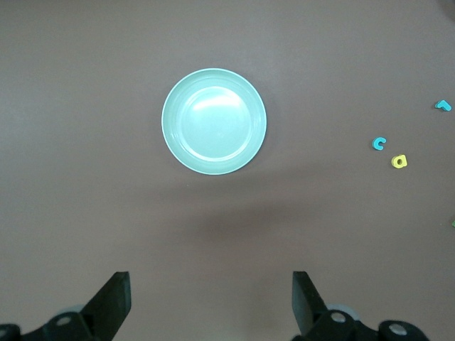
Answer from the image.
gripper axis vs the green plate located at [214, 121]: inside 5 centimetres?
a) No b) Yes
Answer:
a) No
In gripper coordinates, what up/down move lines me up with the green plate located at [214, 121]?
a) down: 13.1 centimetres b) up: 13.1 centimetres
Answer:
b) up: 13.1 centimetres
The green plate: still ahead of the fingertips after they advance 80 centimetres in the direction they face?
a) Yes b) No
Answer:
b) No
